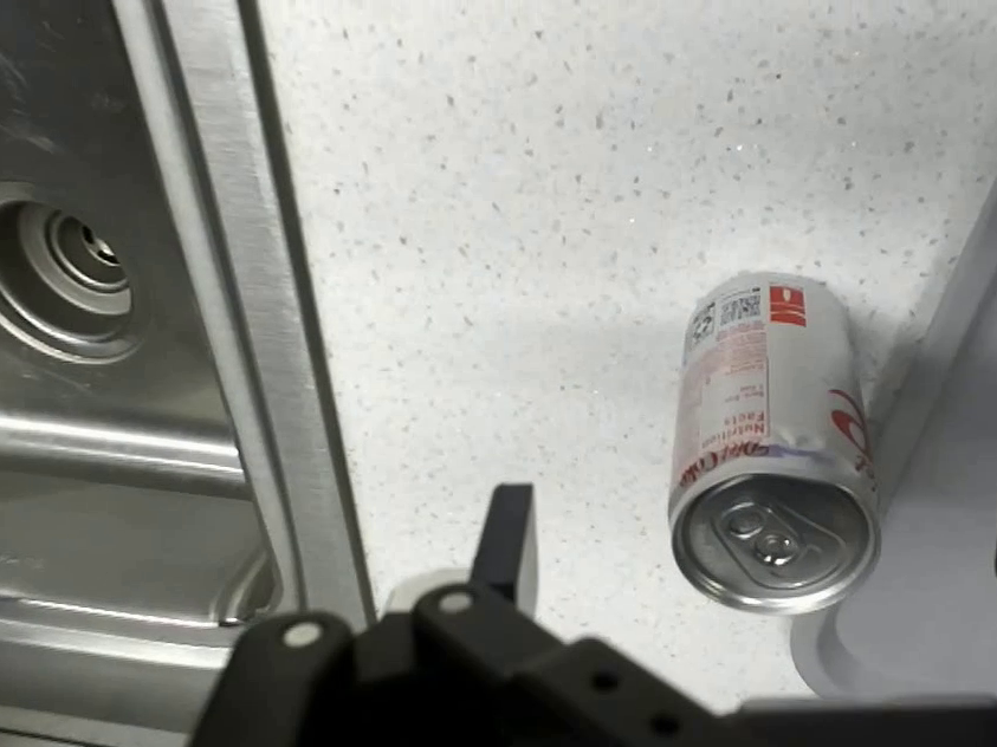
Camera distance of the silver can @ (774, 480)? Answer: 21.4 centimeters.
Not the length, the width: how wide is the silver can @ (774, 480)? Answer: 5.2 centimeters.
